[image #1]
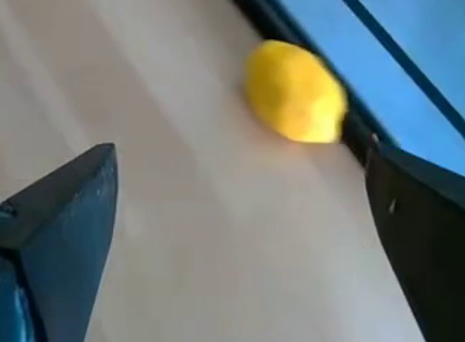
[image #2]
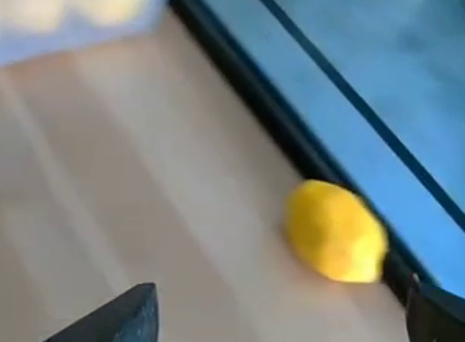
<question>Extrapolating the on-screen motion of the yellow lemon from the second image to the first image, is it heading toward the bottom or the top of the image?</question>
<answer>The top</answer>
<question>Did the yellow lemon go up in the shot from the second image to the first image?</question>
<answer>Yes</answer>
